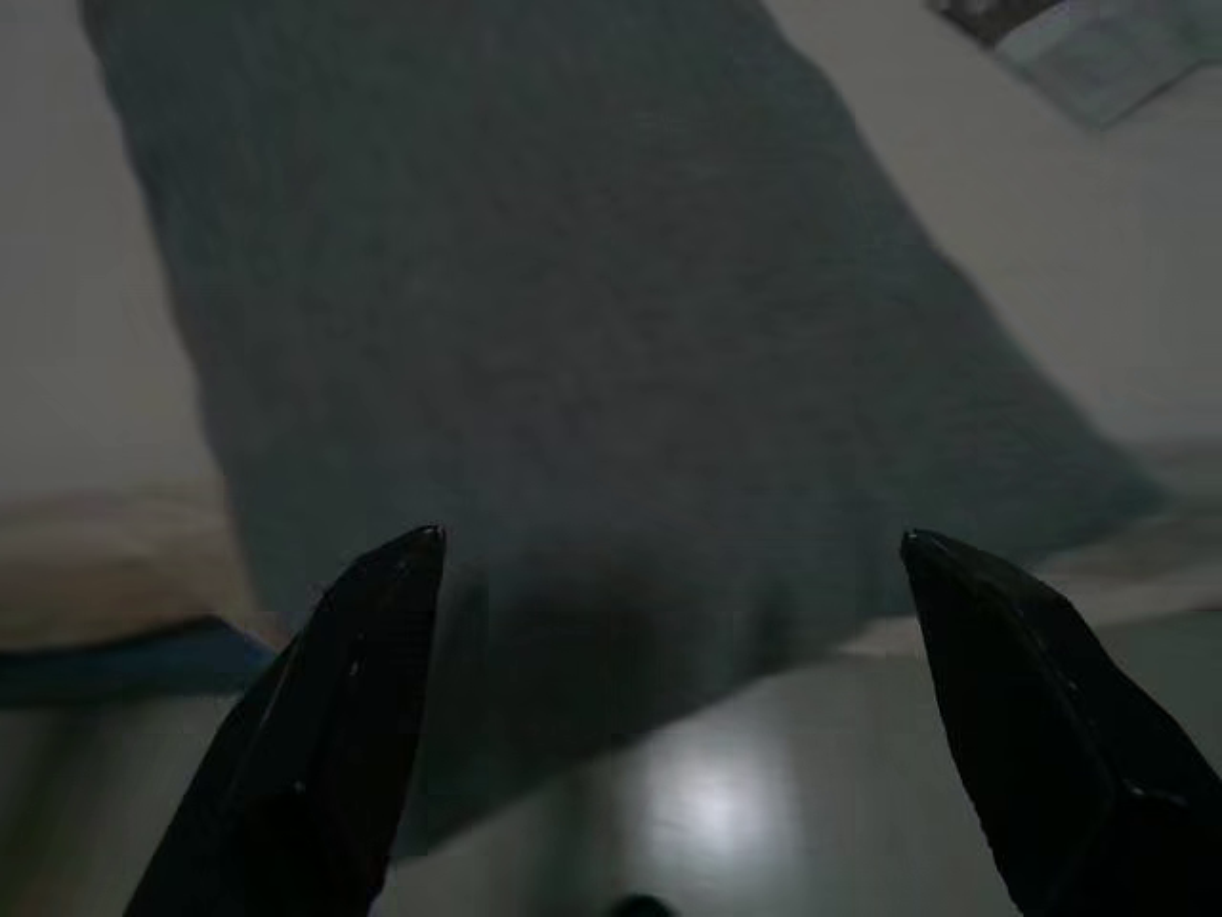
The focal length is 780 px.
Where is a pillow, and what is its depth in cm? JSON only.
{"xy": [571, 323], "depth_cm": 20.8}
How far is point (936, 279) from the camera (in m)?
0.240
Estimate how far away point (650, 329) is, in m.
0.210
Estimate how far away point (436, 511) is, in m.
0.186
